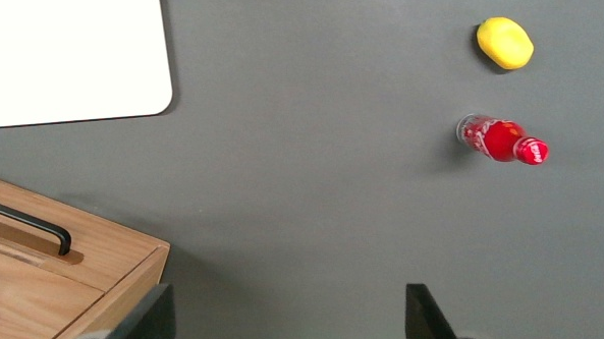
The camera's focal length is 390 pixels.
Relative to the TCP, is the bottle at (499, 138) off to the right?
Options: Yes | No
Yes

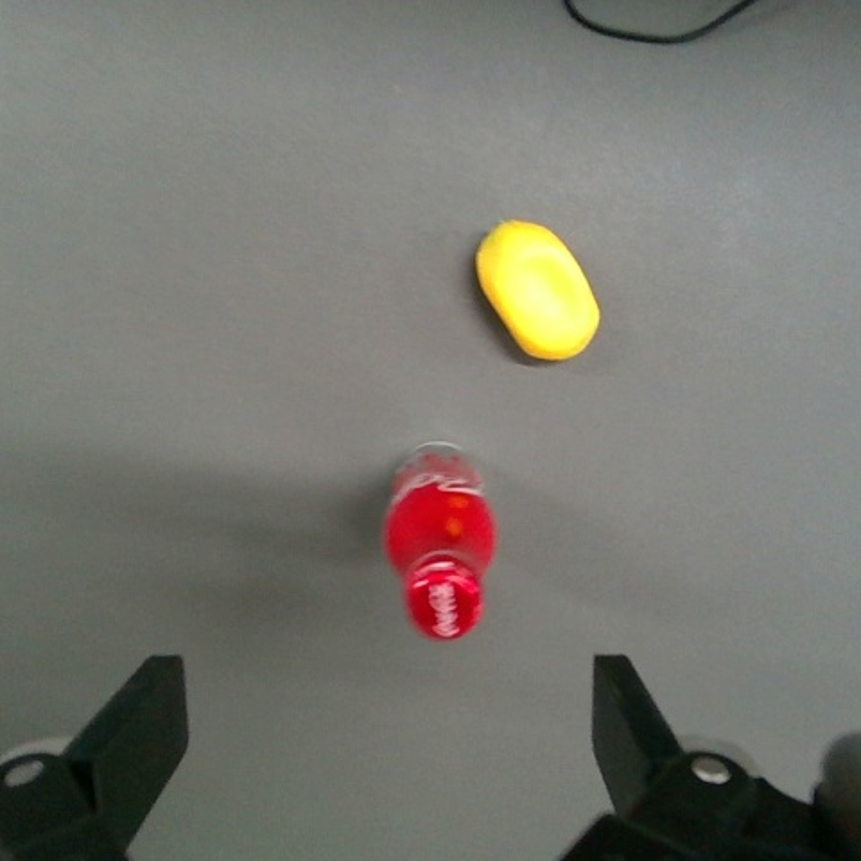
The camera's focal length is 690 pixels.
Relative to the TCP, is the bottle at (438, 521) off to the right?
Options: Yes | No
Yes

